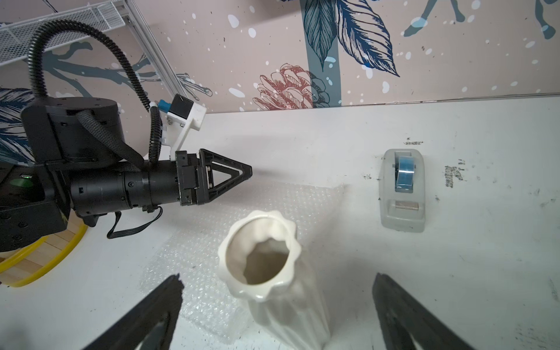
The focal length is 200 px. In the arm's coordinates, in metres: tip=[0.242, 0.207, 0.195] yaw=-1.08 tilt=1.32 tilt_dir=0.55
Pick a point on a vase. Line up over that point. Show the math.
Vase: at (281, 302)
Where the gripper would land: (289, 301)
Gap right in the picture ≈ -0.006 m
Gap up in the picture ≈ 0.002 m
Picture right, in the arm's axes = (cos(yaw), sin(yaw)) = (cos(-1.08), sin(-1.08)) = (0.471, -0.882)
Picture up, in the arm's axes = (-sin(yaw), cos(yaw)) = (0.882, 0.471)
Move = gap right × picture right + gap up × picture up = -0.006 × (0.471, -0.882) + 0.002 × (0.882, 0.471) = (-0.001, 0.006) m
Goal = tip + move = (0.242, 0.207) + (-0.001, 0.006) = (0.241, 0.213) m
Distance to move = √((-0.001)² + 0.006²) = 0.006 m
Lined up before the move (within 0.02 m)? 0.006 < 0.02, so yes
